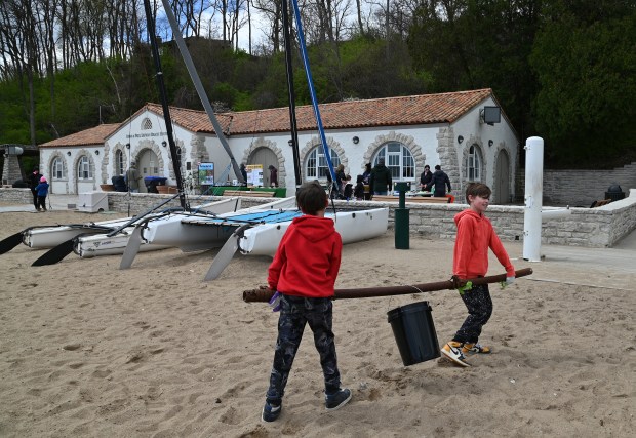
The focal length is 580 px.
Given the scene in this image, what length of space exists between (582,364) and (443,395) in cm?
131

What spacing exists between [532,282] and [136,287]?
17.8 feet

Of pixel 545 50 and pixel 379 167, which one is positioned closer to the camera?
pixel 379 167

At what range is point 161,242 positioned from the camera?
1051 centimetres

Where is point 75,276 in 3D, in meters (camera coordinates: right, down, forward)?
(-3.89, 0.92, 9.29)

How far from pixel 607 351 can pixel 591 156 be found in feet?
77.9

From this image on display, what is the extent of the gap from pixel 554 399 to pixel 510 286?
3578 mm

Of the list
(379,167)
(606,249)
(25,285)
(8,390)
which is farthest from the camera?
(379,167)

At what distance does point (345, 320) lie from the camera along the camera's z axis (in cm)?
607

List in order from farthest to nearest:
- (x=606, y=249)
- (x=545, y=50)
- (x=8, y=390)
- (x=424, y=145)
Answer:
(x=545, y=50)
(x=424, y=145)
(x=606, y=249)
(x=8, y=390)

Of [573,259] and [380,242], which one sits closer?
[573,259]

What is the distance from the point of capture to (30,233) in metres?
12.4

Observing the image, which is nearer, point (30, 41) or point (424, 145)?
point (424, 145)

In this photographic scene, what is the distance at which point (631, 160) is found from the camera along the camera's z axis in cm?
2602

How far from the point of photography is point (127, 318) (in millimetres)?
6445

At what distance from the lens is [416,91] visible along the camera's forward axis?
34062 mm

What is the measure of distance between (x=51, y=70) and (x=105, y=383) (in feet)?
155

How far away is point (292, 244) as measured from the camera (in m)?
3.75

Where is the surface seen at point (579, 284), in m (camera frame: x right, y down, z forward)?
(3.35, 0.84, 7.43)

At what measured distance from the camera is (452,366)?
4.61m

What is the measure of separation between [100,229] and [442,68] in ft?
69.5

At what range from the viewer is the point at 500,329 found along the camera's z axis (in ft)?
18.2

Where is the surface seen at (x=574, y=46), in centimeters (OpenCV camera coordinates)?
(1033, -693, 2328)
